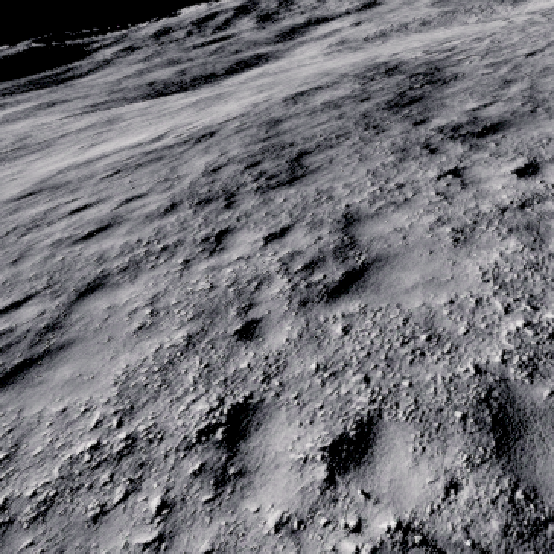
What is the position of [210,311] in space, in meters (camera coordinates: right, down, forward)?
(-0.82, 0.38, 6.15)

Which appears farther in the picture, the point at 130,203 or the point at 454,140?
the point at 130,203

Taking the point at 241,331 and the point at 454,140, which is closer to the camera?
the point at 241,331

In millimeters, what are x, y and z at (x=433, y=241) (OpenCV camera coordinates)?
(2035, -503, 6379)

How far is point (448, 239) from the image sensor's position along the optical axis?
6.33 metres

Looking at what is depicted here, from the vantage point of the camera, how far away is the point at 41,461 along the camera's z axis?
465cm

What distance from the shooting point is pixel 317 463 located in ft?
13.0

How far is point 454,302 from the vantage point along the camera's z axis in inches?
206

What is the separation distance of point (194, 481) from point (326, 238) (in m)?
3.97

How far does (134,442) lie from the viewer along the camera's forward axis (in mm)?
4590

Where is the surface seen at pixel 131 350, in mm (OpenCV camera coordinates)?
(-1678, 805, 5812)

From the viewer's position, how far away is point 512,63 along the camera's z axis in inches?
595

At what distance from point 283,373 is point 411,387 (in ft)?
3.94

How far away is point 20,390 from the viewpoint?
5654 millimetres

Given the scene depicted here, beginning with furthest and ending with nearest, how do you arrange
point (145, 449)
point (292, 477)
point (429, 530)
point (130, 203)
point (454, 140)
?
point (130, 203) → point (454, 140) → point (145, 449) → point (292, 477) → point (429, 530)

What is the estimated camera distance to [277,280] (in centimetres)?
641

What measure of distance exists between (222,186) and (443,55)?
48.8 ft

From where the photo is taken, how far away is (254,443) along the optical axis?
14.0ft

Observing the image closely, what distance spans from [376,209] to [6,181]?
13.2 meters

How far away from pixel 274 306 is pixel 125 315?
206cm

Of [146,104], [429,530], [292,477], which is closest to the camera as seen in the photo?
[429,530]

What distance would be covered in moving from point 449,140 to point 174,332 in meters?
6.90

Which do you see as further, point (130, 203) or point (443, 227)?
point (130, 203)
